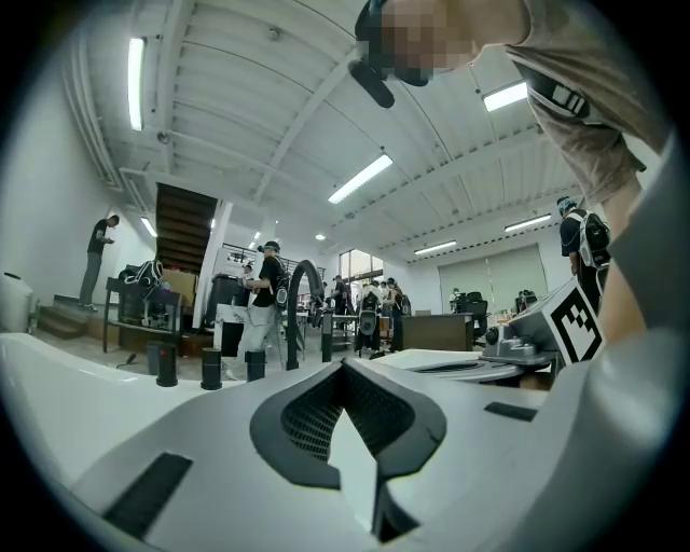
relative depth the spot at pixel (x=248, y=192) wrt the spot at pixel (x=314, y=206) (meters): -0.6
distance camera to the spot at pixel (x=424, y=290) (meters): 5.4
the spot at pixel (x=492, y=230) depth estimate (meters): 3.5
